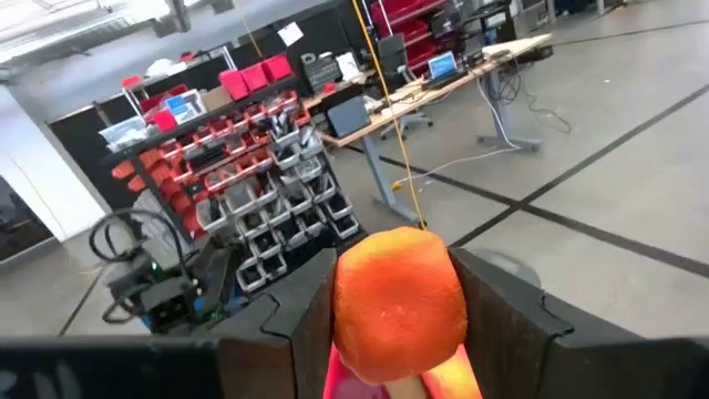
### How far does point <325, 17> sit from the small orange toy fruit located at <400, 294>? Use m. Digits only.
5.2

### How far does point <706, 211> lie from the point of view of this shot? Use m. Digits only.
1.7

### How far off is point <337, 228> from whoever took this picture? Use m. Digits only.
2.5

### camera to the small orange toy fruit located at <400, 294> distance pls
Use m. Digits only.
0.1

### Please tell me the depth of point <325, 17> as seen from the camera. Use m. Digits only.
4.7

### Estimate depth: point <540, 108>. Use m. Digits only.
3.5

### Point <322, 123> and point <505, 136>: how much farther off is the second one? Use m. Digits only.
0.5

